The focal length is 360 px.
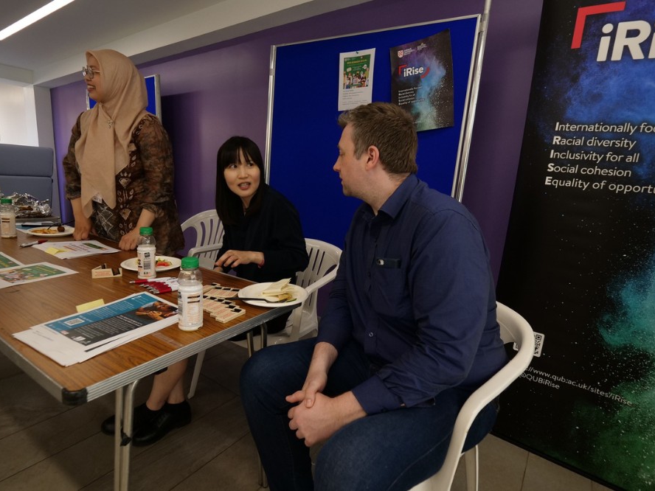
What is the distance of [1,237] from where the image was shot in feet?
6.13

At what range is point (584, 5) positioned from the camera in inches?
51.6

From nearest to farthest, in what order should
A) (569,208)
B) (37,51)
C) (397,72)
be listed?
1. (569,208)
2. (397,72)
3. (37,51)

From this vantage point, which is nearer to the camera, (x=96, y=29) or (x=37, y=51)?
(x=96, y=29)

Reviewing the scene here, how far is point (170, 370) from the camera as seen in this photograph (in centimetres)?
148

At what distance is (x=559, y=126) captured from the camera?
4.64ft

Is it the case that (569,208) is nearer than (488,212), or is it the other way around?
(569,208)

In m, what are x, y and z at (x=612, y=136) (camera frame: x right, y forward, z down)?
(1.04, 1.30, -0.40)

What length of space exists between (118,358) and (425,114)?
5.68ft

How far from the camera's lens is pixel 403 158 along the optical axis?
1049 millimetres

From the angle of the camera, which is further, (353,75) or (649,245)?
(353,75)

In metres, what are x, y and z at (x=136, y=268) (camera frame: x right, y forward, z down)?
(-0.73, 1.41, 0.09)

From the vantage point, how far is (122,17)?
10.8ft

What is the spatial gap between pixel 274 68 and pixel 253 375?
2.18 m

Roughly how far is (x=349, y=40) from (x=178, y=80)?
225 centimetres

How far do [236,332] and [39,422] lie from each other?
4.54 feet

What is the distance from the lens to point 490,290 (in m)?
1.00

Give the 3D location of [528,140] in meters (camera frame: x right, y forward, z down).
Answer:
(0.84, 1.49, -0.44)

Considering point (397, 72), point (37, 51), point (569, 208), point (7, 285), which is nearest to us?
point (7, 285)

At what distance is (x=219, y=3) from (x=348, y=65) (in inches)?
55.4

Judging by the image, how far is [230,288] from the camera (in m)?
1.29

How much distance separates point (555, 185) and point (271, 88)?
6.40ft

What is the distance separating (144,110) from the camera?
196 centimetres
